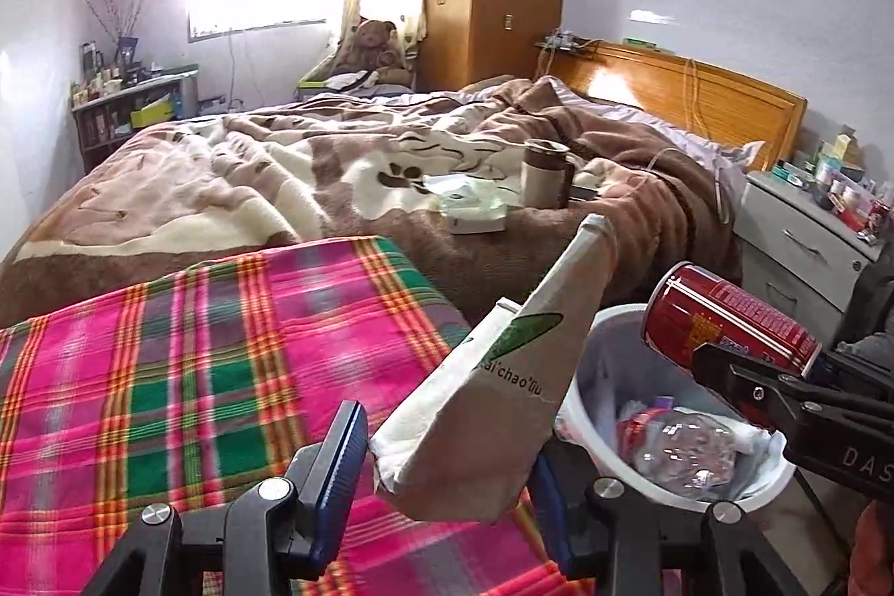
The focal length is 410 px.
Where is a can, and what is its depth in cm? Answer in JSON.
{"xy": [729, 318], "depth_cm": 15.1}
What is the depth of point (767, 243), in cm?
75.6
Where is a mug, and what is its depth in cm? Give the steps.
Pixel: (541, 171)
Edges: (521, 172), (572, 176)
Size in the image = √((572 − 521)² + (176 − 172)²) = 51 px
Actual size ≈ 9.6 cm
Distance from the camera = focal length × actual size ÷ size in the image = 410 × 9.6 ÷ 51 = 77.2 cm
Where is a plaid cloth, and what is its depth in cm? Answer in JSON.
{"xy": [145, 403], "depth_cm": 25.6}
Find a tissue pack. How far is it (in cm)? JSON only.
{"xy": [471, 215], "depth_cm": 63.3}
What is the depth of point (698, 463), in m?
0.26
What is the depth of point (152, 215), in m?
0.61
